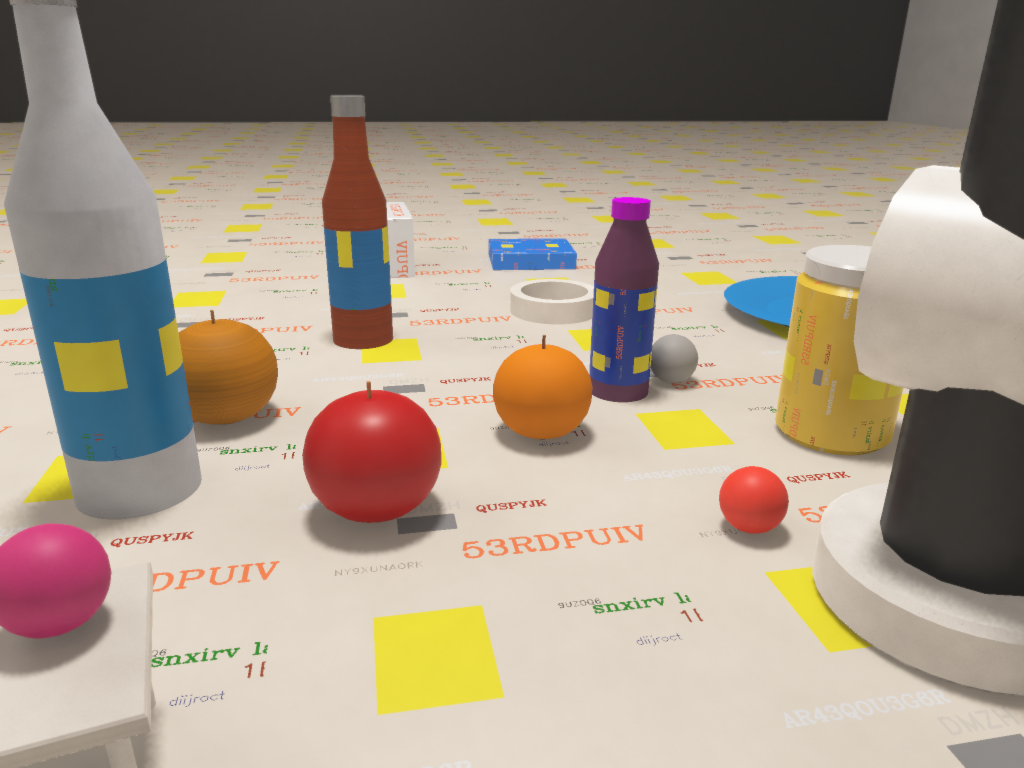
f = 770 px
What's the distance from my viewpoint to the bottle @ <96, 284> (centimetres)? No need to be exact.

42 cm

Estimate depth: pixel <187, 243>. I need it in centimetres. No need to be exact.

118 cm

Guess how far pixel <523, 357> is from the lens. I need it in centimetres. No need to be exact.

56 cm

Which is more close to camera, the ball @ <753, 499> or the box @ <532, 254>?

the ball

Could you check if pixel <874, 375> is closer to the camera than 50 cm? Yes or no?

yes

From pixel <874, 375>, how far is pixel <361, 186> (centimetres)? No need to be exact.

49 cm

